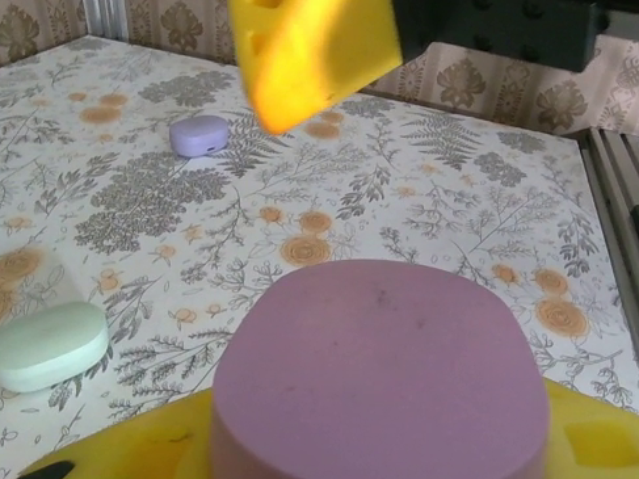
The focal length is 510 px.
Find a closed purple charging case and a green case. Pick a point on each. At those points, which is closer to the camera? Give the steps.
Closed purple charging case: pixel (379, 390), depth ≈ 5.6 cm
Green case: pixel (47, 348), depth ≈ 27.2 cm
Compare the depths: 5.6 < 27.2
Closer: closed purple charging case
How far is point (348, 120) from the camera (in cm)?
61.8
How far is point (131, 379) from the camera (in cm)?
29.3
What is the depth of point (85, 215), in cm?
40.6
